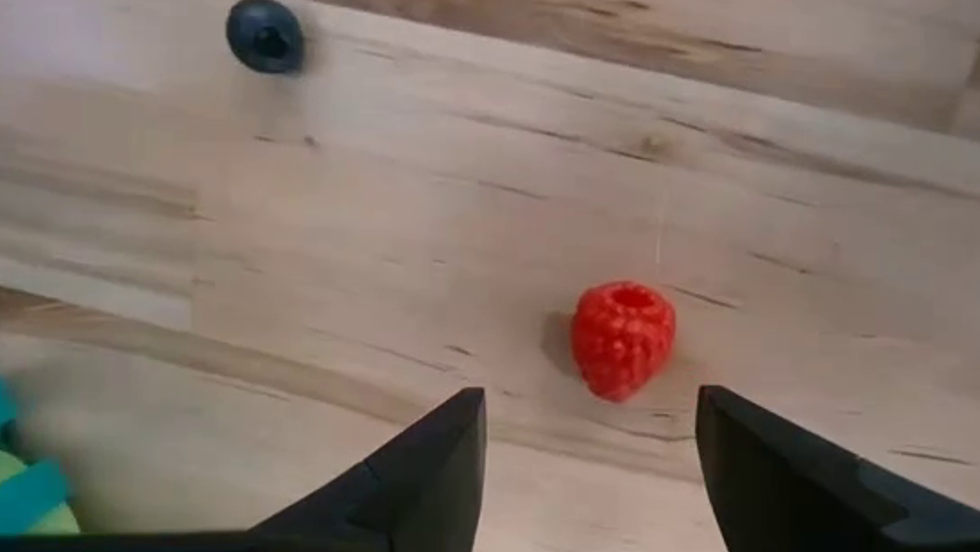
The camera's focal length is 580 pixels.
A person stands opposite the camera, facing it. Is 'reach left from the red berry seen at 626,318' the right advice for getting the dark blueberry seen at 264,29?
A. yes
B. no
Answer: B.
Which way, left or right, should the view swing so the shot moves off the dark blueberry seen at 264,29 and onto the red berry seen at 626,318?
A. left
B. right
Answer: B.
